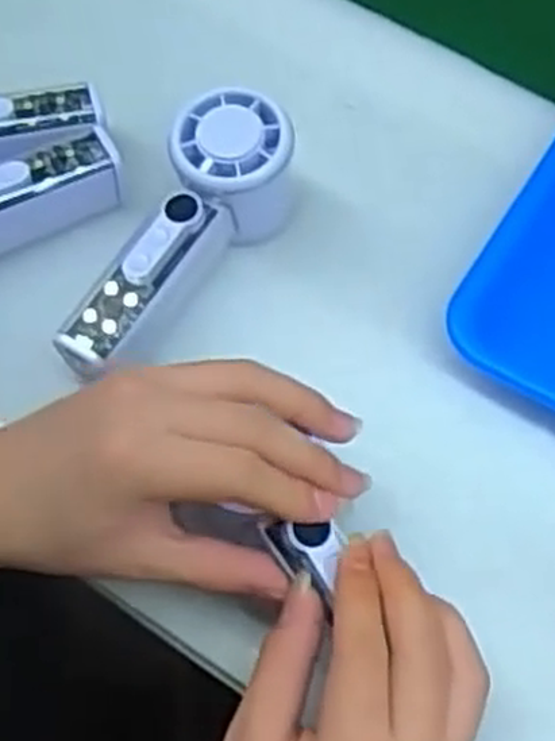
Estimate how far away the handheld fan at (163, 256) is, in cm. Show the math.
Edge pixels: (251, 90), (91, 377)
True size ≈ 15.8 cm
Size in pixels = sqrt((251 - 91)^2 + (377 - 90)^2) = 329 px
Focal length ≈ 1030 px
Distance = focal length * true size / size in pixels = 1030 * 15.8 / 329 = 49.5 cm
